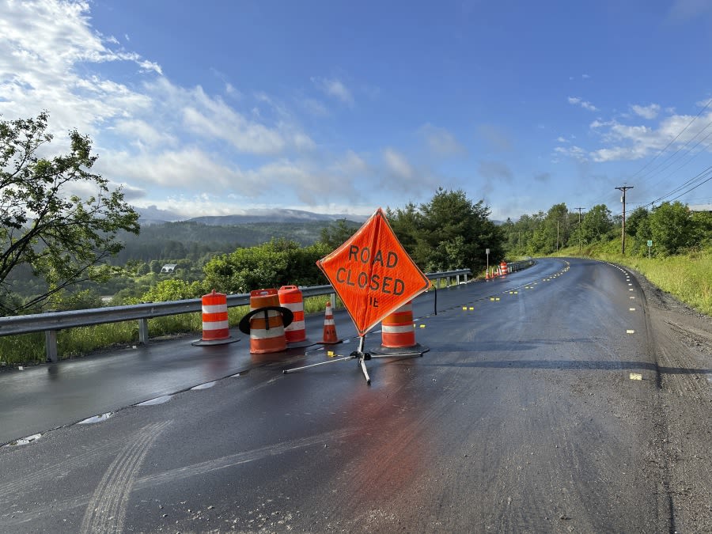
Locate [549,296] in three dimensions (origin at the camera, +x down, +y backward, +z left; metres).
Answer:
(1.17, -19.41, -7.75)

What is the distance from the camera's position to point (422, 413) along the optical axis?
514 centimetres

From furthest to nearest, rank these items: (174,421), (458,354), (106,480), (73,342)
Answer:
1. (73,342)
2. (458,354)
3. (174,421)
4. (106,480)

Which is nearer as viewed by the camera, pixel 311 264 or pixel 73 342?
pixel 73 342

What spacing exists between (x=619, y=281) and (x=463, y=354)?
79.8 ft

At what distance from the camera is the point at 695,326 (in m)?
11.1

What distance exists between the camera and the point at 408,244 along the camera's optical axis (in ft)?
178

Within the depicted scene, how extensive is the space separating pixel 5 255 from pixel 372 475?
15348 mm

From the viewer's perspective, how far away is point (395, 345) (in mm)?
8797

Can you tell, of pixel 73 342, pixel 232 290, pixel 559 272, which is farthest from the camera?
pixel 559 272

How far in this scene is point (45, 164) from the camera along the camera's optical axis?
14336mm

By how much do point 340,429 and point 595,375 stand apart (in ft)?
12.8

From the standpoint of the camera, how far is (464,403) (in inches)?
215

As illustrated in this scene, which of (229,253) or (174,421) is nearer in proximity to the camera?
(174,421)

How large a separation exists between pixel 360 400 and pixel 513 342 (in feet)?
15.5

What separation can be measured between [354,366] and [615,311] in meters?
10.1

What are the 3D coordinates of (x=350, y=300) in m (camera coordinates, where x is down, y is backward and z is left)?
(0.55, -8.01, 0.09)

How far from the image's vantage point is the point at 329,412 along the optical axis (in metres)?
5.26

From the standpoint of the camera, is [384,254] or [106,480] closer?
[106,480]

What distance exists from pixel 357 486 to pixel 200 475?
4.07ft

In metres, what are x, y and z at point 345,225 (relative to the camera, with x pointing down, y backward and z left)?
(-6.62, -77.94, 1.72)

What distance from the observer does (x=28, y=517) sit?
3184 mm

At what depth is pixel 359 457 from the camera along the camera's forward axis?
158 inches
